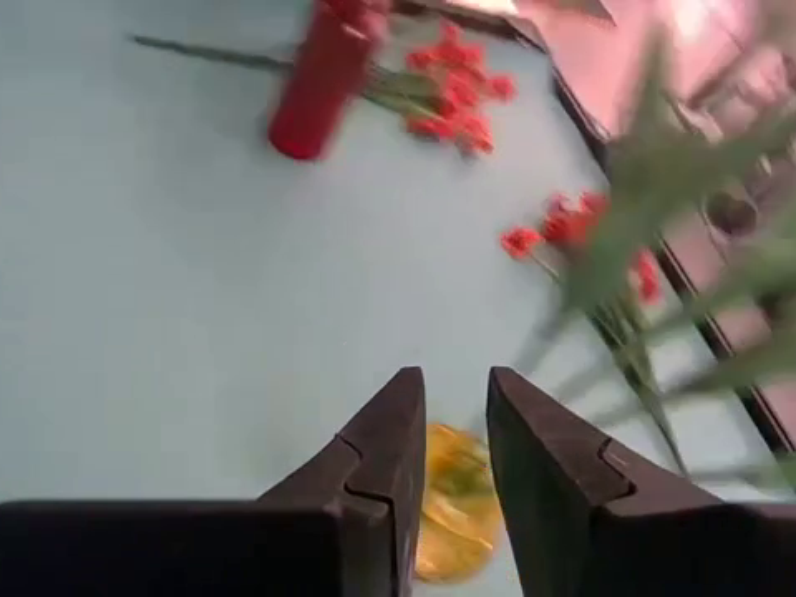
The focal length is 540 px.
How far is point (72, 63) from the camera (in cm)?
36.6
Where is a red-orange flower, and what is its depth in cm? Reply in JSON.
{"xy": [519, 241], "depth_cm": 50.6}
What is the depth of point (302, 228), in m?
0.396
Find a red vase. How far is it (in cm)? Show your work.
Location: (345, 30)
Opposite edges: (295, 65), (359, 89)
Size in pixels = √((359 - 295)² + (89 - 65)²) = 68 px
True size ≈ 4.5 cm
Distance from the camera = focal length × true size / size in pixels = 540 × 4.5 / 68 = 35.7 cm
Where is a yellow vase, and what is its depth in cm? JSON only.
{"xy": [460, 503], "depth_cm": 23.6}
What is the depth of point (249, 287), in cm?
35.1
